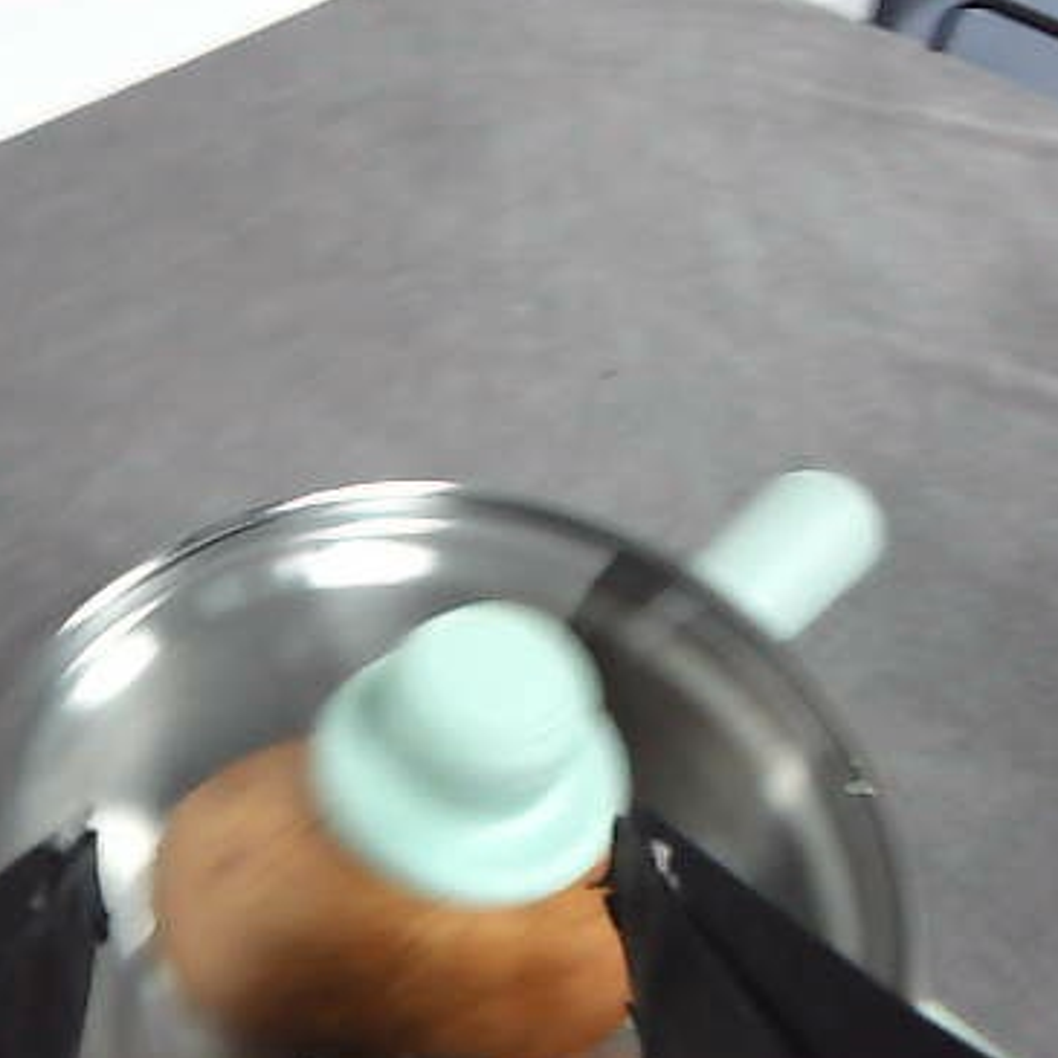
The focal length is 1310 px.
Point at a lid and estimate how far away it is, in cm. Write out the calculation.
Pixel: (471, 766)
Endpoints: (418, 628), (515, 901)
Size in the image = sqrt((515 - 418)**2 + (901 - 628)**2) = 290 px
Actual size ~ 4.4 cm
Distance = focal length * actual size / size in the image = 1310 * 4.4 / 290 = 19.9 cm
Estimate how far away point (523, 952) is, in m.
0.216
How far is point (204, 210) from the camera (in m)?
0.581
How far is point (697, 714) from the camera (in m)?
0.266
